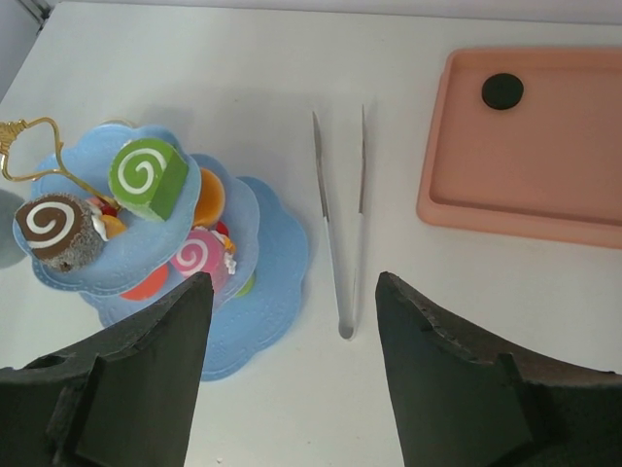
What's the z-distance of the surface at (74, 280) from the camera?
A. 25.0 inches
B. 12.4 inches
B

What's the z-distance of the surface at (391, 178) from the camera?
A. 20.6 inches
B. 10.3 inches
A

What's the z-distance of the surface at (271, 309) from the camera?
A. 56.8 inches
B. 39.6 inches
C. 19.3 inches
D. 27.6 inches
C

What's the z-distance of the surface at (188, 157) from the camera?
A. 13.4 inches
B. 6.8 inches
A

